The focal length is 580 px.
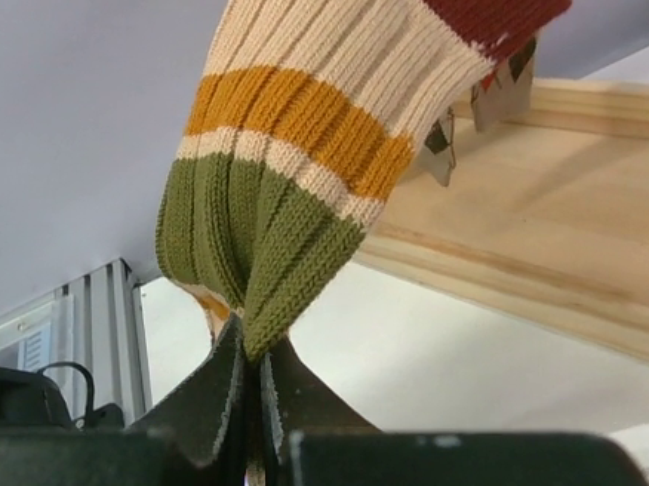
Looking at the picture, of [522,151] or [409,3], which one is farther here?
[522,151]

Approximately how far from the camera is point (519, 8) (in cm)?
12.9

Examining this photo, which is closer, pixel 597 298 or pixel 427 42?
pixel 427 42

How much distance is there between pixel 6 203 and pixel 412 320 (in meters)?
0.434

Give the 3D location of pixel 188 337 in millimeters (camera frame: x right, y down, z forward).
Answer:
(-131, 91, 547)

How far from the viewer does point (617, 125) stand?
550 millimetres

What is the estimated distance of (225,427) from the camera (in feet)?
0.257

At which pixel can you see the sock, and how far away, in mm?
[295,113], 115 mm

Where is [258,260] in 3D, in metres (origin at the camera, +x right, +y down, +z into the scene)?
(-0.013, 0.003, 0.115)

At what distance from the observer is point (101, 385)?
0.532 metres

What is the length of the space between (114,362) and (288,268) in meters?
0.497

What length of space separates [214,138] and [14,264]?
1.976ft

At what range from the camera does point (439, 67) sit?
12.2cm

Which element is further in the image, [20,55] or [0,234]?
[0,234]

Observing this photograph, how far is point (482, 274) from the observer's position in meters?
0.447

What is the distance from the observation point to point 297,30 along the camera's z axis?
120 mm

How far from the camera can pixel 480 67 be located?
0.412 ft

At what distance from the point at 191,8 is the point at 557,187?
374mm
